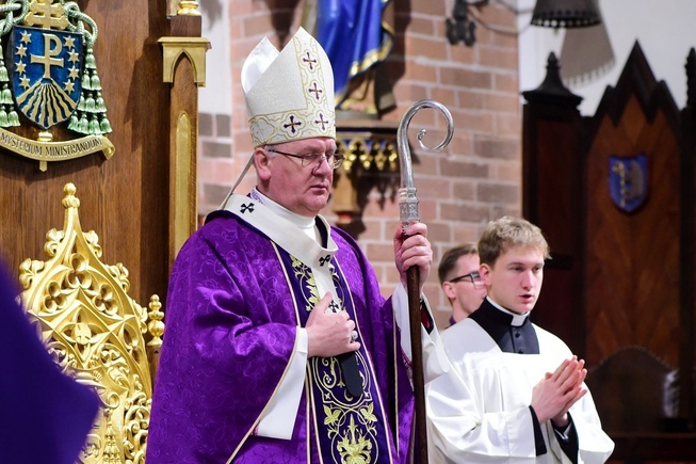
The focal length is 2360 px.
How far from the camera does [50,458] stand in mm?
2598

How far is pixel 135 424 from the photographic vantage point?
7.65 meters

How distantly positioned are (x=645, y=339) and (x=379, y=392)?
812 centimetres

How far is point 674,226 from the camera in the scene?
14443 millimetres

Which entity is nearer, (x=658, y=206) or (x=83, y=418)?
(x=83, y=418)

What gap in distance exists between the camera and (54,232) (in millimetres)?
7459

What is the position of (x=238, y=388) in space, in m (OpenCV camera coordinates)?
(-0.28, 0.40, 6.02)

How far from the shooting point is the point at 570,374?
7746 millimetres

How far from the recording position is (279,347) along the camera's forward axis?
6055 mm

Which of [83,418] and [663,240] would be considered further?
[663,240]

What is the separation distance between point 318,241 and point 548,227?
7587 mm

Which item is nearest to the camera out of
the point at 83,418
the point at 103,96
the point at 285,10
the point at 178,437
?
the point at 83,418

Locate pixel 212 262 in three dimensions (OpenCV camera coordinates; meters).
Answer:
(-0.36, 0.08, 6.28)

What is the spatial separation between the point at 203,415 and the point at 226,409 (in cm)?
6

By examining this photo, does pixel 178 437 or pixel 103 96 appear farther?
pixel 103 96

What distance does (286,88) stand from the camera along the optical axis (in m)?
6.82

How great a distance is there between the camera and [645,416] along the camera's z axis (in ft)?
47.1

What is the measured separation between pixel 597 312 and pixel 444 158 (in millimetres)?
1509

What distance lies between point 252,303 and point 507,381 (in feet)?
7.48

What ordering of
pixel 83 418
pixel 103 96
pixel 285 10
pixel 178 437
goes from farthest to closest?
pixel 285 10
pixel 103 96
pixel 178 437
pixel 83 418

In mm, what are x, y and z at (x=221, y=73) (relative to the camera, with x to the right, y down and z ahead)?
(-700, -876, 13043)

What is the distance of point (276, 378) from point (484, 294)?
3987 mm

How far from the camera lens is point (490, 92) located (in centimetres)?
1454
